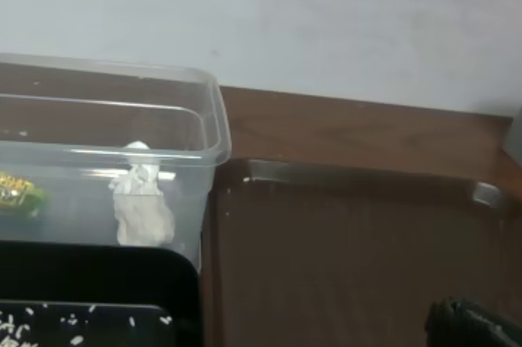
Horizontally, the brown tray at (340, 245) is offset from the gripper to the right.
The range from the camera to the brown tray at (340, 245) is 14.6 inches.
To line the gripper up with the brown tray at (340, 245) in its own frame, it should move 4.3 inches right and 6.0 inches down.
